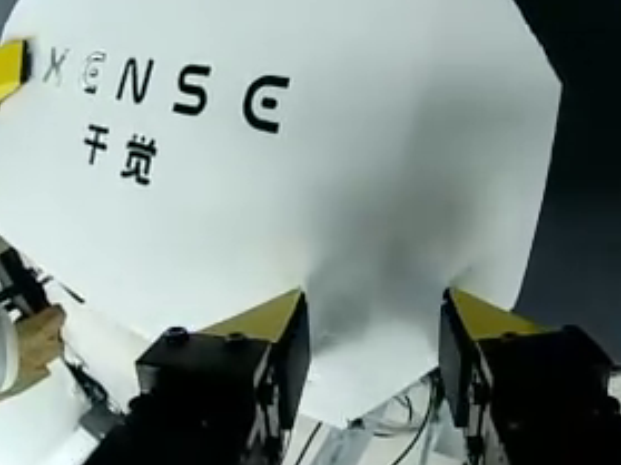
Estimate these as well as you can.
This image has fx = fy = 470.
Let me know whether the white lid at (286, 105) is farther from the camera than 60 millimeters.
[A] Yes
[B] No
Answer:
A
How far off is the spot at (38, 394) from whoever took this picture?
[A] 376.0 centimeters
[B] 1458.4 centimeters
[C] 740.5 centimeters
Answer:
A
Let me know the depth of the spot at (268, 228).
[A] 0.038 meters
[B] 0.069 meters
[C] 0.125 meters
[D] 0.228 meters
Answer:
C
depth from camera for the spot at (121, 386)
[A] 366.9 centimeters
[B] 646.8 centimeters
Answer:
A
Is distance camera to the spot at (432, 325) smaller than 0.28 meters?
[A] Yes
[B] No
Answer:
A
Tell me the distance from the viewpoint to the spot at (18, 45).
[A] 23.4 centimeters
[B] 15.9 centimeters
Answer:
B
